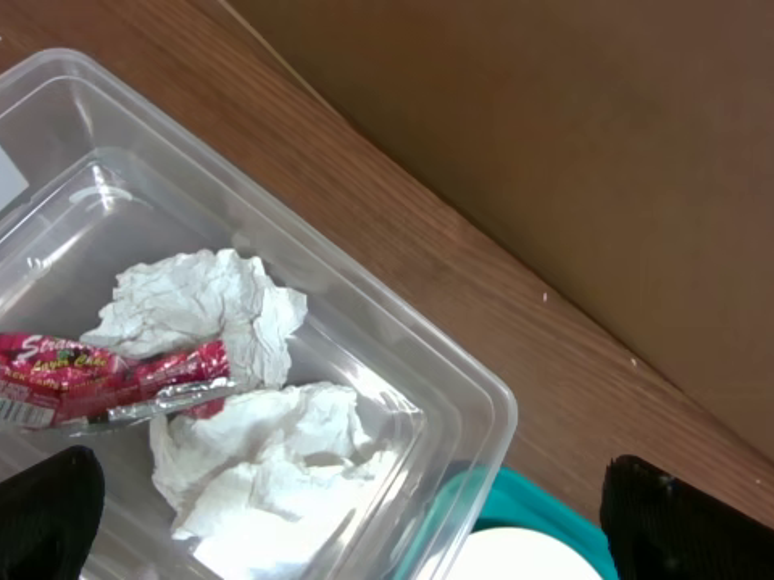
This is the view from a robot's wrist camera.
How far is the red-and-white wrapper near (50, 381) from my fingertips? [mm]
Answer:
256 millimeters.
